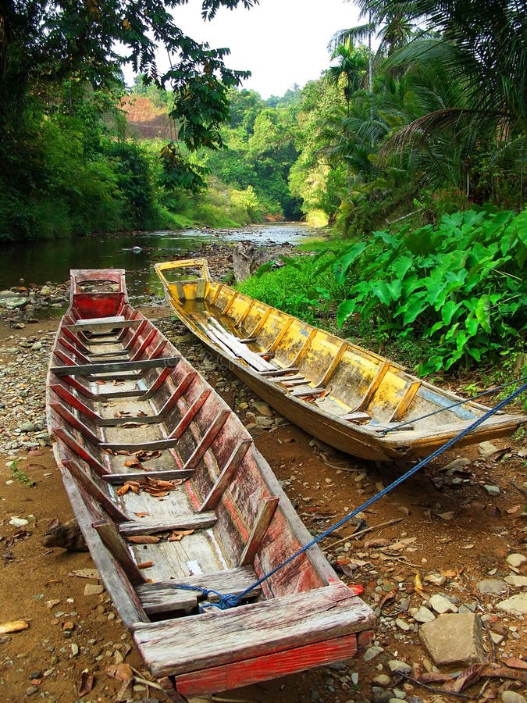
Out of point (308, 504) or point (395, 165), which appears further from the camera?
point (395, 165)

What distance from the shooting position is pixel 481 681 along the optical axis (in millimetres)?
2637

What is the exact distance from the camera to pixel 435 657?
2768 millimetres

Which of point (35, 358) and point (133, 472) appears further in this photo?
point (35, 358)

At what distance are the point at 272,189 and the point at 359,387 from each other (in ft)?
207

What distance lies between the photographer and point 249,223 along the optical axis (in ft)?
170

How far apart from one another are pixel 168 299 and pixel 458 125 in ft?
19.9

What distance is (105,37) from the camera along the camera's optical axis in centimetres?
1137

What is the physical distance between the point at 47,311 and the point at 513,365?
33.1 ft

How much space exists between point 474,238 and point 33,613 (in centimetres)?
590

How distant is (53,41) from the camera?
12.5m

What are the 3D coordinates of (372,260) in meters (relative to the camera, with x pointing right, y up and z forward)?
(1.58, 1.33, 7.73)

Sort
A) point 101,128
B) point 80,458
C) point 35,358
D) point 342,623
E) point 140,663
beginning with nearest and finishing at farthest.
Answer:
point 342,623, point 140,663, point 80,458, point 35,358, point 101,128

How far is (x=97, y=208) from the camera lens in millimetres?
29422

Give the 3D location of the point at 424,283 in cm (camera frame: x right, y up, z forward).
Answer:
(192, 81, 633)

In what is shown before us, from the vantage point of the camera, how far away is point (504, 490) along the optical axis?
4.32 meters

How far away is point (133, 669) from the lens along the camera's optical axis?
2.75m

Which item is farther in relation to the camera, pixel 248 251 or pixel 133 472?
pixel 248 251

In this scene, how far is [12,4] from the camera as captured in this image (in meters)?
12.5

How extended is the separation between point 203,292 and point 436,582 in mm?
8055

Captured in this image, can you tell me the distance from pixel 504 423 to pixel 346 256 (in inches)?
184

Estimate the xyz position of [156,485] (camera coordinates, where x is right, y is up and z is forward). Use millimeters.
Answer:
(-836, -1047, 4145)

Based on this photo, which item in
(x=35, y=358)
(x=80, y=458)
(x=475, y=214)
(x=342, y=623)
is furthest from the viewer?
(x=35, y=358)
